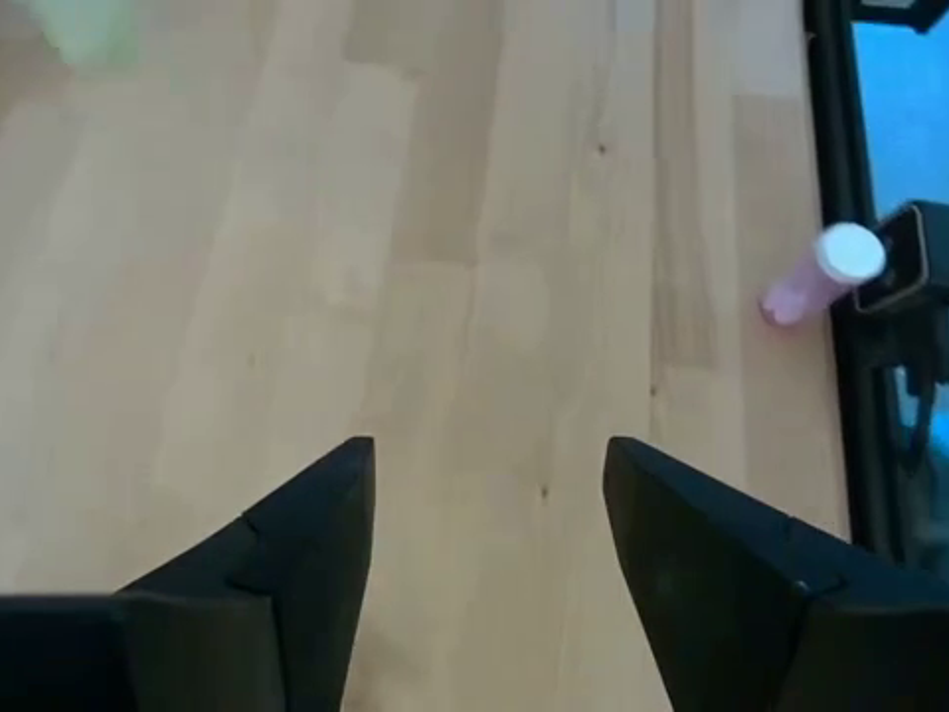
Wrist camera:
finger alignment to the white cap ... right 17 centimeters / up 1 centimeter
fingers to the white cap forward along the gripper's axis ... 18 centimeters
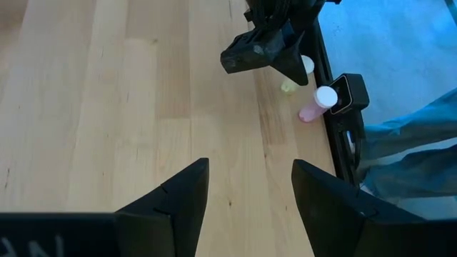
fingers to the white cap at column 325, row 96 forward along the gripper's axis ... 18 centimeters
